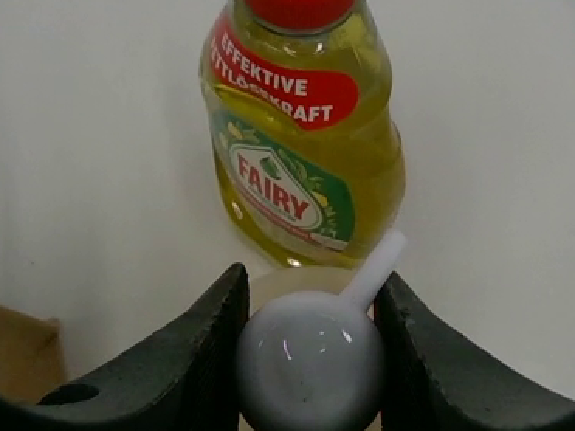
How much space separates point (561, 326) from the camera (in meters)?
0.301

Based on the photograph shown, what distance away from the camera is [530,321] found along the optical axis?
30.2 cm

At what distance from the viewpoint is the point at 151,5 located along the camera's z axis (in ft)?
1.231

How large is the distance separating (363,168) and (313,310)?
8.6cm

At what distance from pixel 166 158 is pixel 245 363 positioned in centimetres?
24.0

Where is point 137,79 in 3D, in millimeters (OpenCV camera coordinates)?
(-87, -79, 356)

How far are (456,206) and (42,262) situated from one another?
0.716ft

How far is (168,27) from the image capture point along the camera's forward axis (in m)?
0.369

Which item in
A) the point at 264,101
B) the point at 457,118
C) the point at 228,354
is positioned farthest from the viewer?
the point at 457,118

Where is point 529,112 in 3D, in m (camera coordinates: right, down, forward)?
(0.142, -0.060, 0.345)

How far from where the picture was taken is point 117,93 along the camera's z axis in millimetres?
353

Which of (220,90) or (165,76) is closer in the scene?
(220,90)

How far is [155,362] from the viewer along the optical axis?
9.0 centimetres

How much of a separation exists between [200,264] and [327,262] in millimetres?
79

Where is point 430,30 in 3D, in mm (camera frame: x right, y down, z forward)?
(88, -114, 366)

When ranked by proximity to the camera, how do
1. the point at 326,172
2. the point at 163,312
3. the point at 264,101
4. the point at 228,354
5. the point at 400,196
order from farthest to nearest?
1. the point at 163,312
2. the point at 400,196
3. the point at 326,172
4. the point at 264,101
5. the point at 228,354

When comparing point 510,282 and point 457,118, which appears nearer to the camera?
point 510,282

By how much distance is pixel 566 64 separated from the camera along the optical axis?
0.357 meters

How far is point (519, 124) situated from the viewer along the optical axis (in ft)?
1.123

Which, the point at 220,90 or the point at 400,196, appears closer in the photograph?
the point at 220,90

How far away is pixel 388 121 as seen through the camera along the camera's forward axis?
0.612 ft

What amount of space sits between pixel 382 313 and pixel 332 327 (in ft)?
0.061

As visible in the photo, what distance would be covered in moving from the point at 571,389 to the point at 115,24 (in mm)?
325
